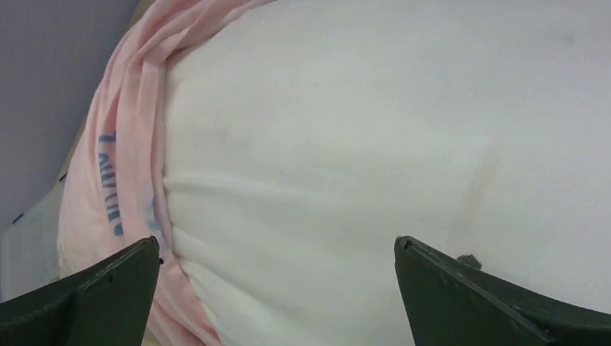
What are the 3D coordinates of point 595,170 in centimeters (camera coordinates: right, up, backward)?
(11.0, 0.1, -15.8)

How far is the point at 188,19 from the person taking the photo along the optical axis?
33.1 cm

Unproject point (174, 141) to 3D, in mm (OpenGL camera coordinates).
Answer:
(-91, 22, -275)

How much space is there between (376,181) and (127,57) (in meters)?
0.233

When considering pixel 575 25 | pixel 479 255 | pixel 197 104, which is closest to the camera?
pixel 479 255

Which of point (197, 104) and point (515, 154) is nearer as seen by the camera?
point (515, 154)

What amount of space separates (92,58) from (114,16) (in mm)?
96

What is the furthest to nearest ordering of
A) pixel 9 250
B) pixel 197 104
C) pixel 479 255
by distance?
pixel 9 250
pixel 197 104
pixel 479 255

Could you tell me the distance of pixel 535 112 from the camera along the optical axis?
176 millimetres

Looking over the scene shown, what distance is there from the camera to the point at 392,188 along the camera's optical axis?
19.2cm

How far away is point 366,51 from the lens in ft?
0.750

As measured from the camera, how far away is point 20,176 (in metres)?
0.644

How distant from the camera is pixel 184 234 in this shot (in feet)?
0.855

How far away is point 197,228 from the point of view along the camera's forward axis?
0.254 metres

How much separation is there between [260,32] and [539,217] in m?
0.212

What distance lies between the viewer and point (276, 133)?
0.760ft

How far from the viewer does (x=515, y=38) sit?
200 millimetres

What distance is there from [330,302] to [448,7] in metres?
0.172

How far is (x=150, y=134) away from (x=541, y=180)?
23.6 cm

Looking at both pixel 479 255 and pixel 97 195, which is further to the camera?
pixel 97 195

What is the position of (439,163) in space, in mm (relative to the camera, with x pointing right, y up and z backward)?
(60, 4, -185)

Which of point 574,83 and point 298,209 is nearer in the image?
point 574,83

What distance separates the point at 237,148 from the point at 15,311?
0.571ft
